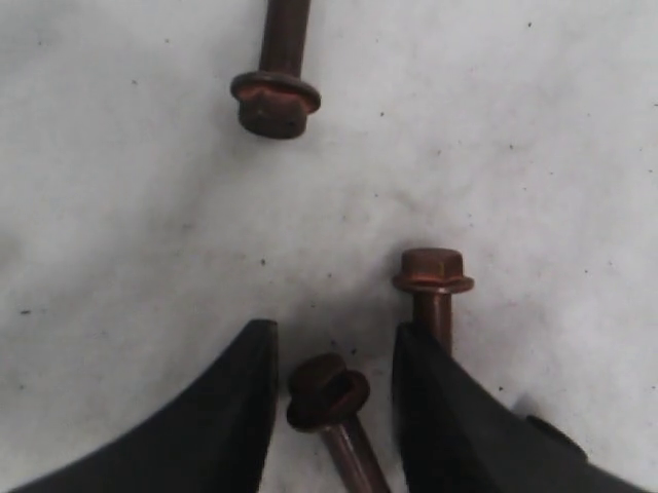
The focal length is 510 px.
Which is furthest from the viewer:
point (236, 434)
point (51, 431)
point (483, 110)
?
point (483, 110)

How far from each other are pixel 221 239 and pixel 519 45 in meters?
0.096

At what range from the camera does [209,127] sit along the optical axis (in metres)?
0.113

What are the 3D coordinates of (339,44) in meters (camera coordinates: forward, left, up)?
(0.123, -0.002, 0.043)

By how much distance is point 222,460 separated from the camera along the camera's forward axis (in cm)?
7.2

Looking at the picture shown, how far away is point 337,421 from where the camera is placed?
0.370ft

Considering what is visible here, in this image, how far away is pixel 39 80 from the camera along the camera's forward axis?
0.337ft

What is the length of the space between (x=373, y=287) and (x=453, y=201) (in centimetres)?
3.1

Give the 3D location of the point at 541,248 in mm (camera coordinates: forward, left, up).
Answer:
(142, -59, -7)

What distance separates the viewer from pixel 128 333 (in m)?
0.108

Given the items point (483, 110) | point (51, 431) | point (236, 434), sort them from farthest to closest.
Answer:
1. point (483, 110)
2. point (51, 431)
3. point (236, 434)

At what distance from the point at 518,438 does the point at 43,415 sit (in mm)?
90

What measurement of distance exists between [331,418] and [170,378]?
3.6 centimetres

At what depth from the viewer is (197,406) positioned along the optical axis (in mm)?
79

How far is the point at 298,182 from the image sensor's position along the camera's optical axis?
12.0 cm

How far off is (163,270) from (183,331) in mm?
14

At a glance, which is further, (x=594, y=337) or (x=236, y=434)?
(x=594, y=337)

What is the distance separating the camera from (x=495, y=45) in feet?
0.449

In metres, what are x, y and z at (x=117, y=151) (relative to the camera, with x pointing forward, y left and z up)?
(0.107, 0.045, 0.015)

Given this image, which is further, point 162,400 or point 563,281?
point 563,281

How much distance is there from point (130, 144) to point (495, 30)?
98 millimetres

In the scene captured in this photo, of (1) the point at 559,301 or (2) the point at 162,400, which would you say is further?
(1) the point at 559,301

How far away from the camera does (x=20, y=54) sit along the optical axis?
0.101m
